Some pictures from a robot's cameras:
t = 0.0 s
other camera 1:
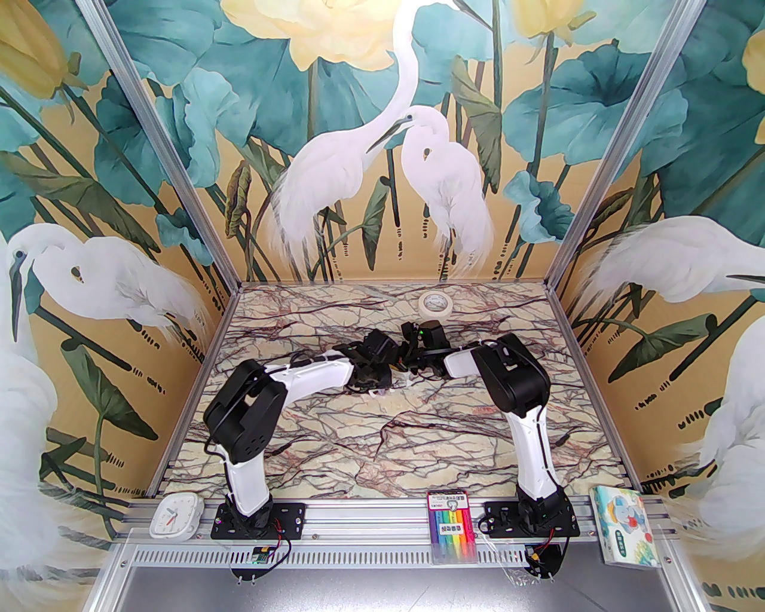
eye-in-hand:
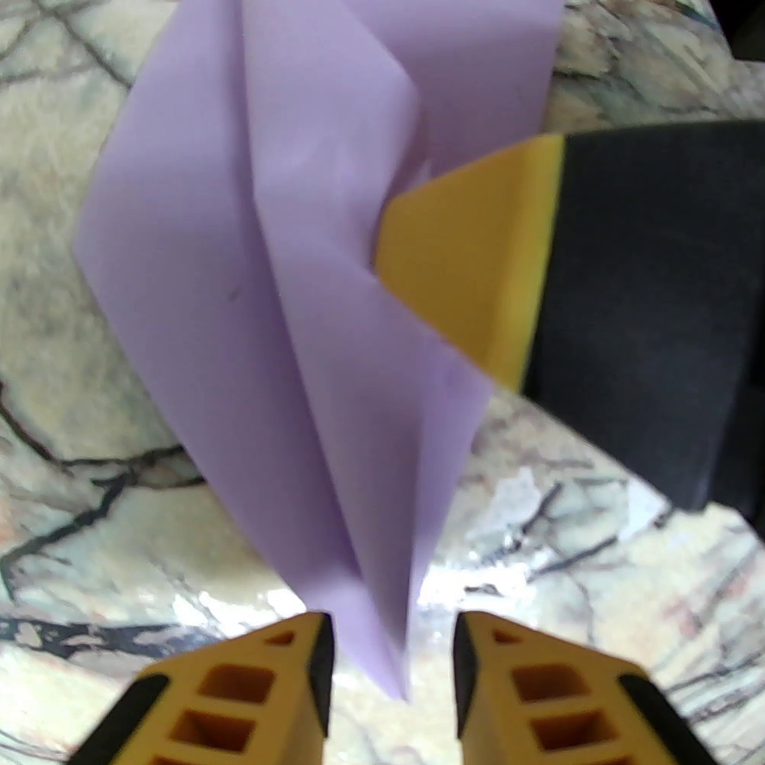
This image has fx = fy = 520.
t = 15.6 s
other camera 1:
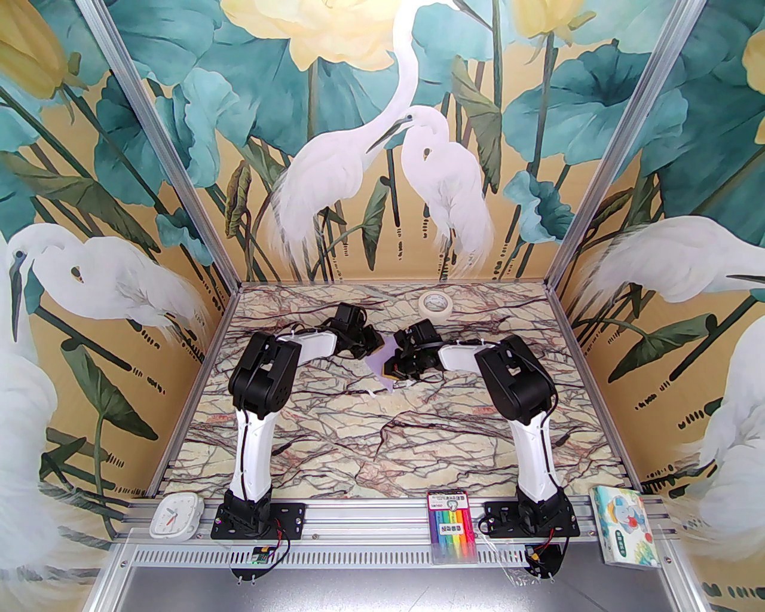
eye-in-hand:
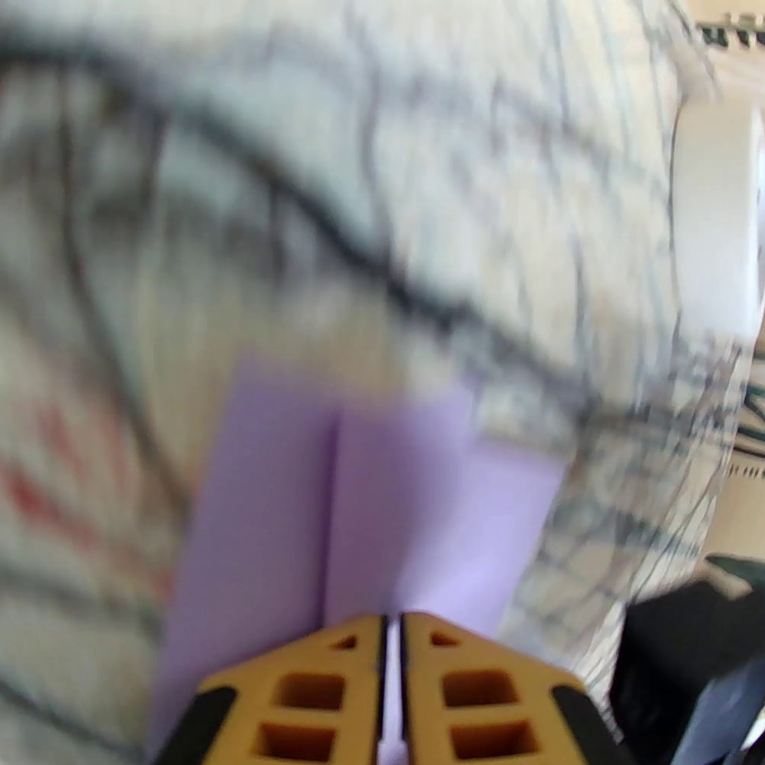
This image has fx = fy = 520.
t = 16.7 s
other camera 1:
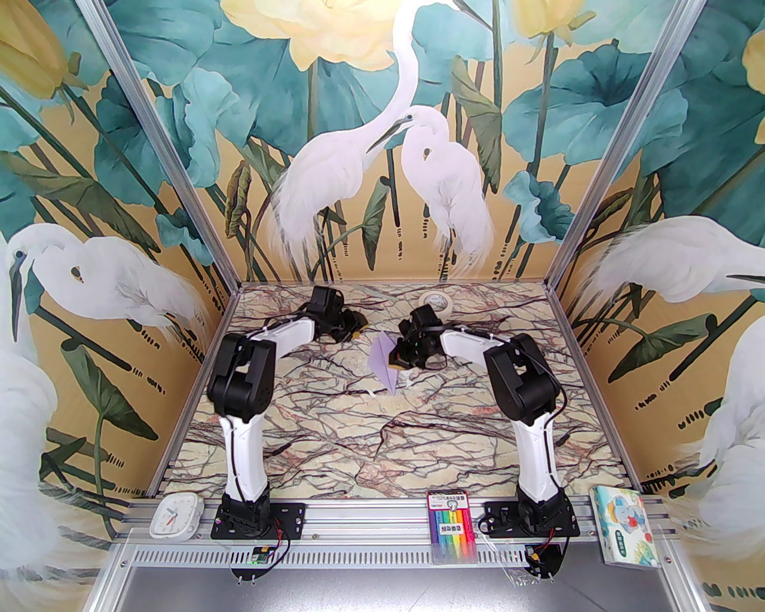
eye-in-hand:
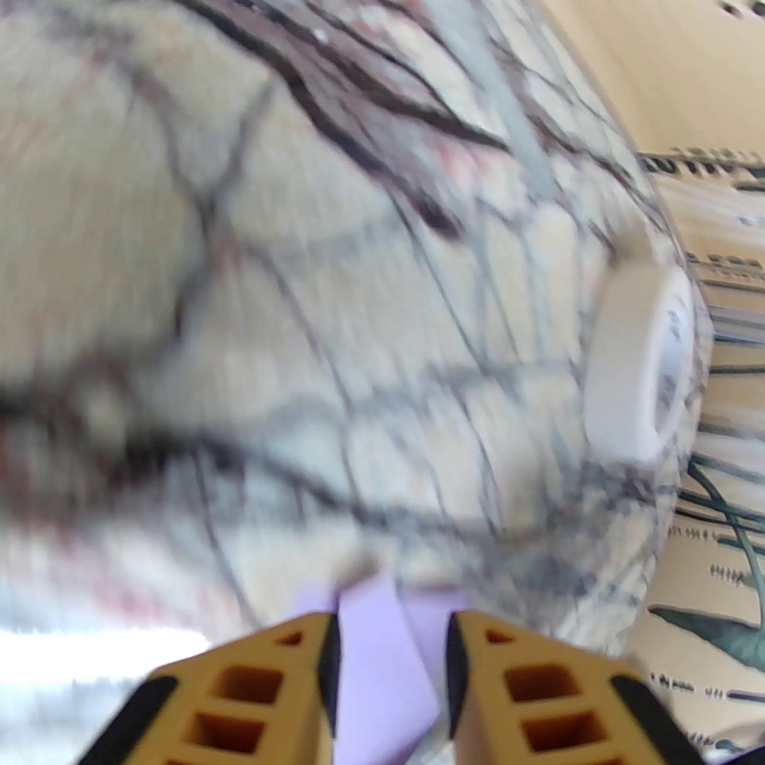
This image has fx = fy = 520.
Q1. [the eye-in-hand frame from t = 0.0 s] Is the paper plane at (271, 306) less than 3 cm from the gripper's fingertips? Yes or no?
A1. no

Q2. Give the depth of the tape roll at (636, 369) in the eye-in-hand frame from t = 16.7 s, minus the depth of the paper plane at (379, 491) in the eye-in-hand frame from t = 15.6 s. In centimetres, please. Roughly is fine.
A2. 15 cm

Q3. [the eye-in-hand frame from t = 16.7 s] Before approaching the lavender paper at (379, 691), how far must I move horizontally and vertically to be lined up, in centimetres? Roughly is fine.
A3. right 0 cm, down 11 cm

